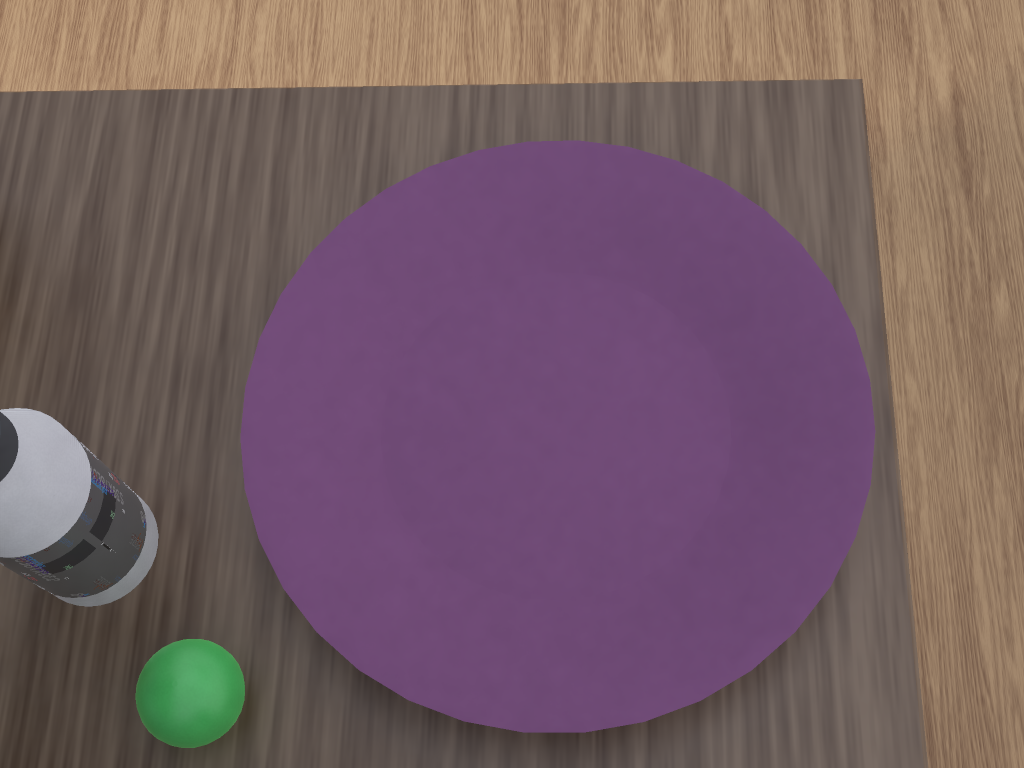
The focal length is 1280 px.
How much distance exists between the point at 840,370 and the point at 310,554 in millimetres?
215

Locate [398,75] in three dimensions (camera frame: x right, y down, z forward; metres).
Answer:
(-0.149, -0.405, 1.682)

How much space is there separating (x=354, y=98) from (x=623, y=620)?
0.27 m

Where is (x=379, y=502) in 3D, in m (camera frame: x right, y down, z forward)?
(-0.052, 0.047, 0.504)

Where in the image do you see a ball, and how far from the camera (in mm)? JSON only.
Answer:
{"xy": [190, 693], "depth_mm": 448}

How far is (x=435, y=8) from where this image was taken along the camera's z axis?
5.642 ft

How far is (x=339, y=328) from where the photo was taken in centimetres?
52.5

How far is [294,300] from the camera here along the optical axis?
0.52 meters

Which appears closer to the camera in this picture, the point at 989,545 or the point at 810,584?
the point at 810,584

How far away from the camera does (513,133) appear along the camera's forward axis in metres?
0.57

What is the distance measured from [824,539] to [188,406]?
0.855 ft

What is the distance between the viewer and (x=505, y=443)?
51.3 cm

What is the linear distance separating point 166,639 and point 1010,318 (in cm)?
124.5

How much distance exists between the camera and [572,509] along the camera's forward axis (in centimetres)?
50.1

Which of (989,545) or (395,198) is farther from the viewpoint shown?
(989,545)

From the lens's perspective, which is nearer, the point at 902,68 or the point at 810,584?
the point at 810,584

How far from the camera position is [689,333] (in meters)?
0.53

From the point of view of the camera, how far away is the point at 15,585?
50.6cm
